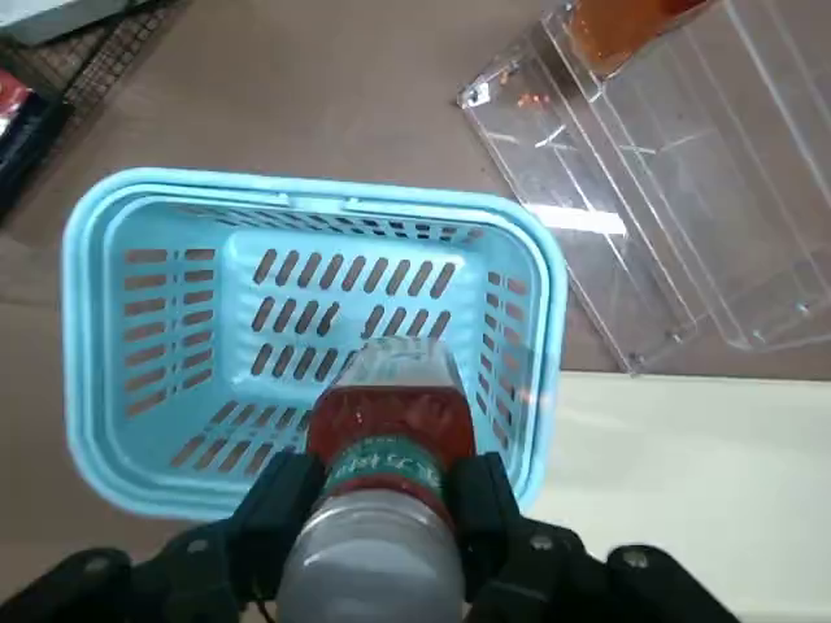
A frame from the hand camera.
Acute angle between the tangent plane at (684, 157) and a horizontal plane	0 degrees
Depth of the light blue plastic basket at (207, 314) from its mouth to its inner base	18.0 cm
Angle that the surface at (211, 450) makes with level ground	83 degrees
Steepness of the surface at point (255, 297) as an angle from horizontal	2 degrees
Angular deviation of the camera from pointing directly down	8 degrees
